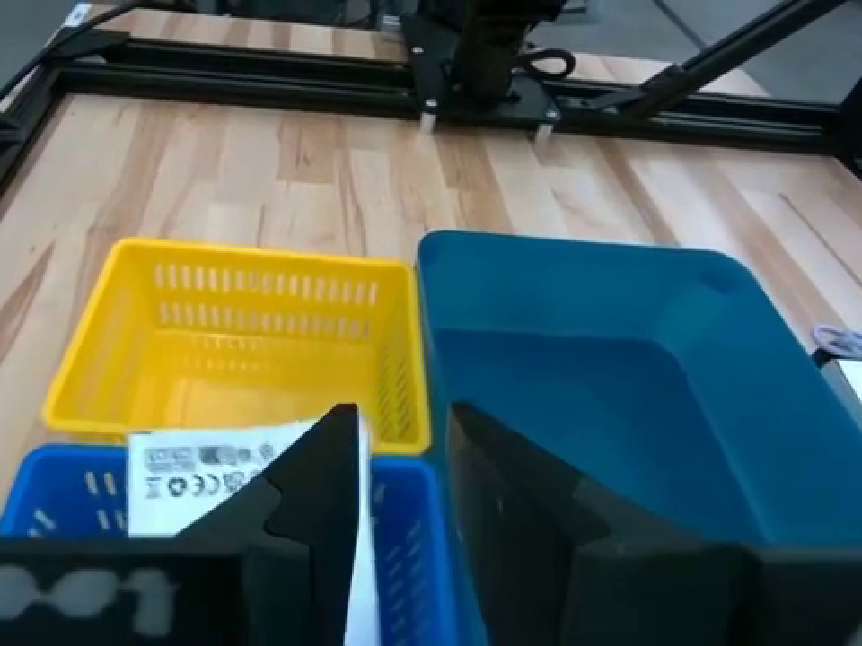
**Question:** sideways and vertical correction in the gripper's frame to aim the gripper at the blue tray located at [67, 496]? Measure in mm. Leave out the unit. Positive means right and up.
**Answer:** -122, -82

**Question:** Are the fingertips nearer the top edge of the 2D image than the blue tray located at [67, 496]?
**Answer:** Yes

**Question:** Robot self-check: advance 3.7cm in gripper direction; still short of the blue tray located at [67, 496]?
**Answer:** Yes

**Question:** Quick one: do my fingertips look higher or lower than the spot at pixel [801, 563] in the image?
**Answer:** Higher

